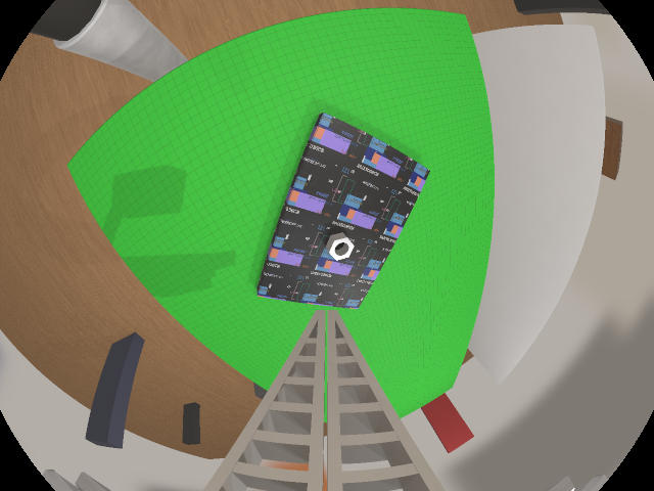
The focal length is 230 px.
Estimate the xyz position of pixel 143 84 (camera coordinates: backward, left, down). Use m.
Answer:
(-0.611, 0.842, -0.739)

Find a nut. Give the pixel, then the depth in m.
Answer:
(343, 250), 0.260 m

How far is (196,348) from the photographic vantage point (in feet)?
4.584

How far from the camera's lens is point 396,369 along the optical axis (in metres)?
0.520

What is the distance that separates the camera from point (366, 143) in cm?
21.5

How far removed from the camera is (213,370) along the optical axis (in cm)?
156.1

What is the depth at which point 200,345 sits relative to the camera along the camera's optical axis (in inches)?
54.86

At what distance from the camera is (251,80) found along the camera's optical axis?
0.547 ft

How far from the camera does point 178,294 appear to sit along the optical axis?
0.805ft

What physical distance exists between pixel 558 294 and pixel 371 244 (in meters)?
0.625

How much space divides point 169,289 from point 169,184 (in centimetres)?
13.6

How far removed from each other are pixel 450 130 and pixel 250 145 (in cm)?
25.1

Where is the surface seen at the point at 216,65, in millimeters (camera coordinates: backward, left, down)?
(-148, 104, -168)

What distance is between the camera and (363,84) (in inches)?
7.72

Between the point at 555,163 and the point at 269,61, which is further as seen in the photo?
the point at 555,163

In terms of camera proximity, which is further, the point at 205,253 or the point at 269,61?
the point at 205,253

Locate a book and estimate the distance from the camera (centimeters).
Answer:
[336,202], 23.7 centimeters

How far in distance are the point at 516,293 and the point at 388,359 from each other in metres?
0.529

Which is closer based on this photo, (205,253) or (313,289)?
(205,253)
